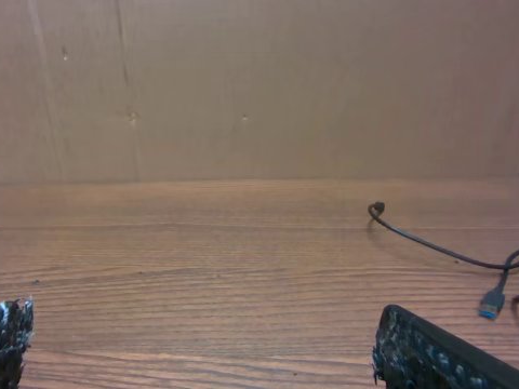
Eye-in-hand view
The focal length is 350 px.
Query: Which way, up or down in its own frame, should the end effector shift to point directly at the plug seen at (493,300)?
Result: Down.
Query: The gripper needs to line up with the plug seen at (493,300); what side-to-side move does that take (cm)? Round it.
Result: Right 27 centimeters.
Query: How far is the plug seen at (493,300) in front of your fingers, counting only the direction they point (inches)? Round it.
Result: About 7 inches.
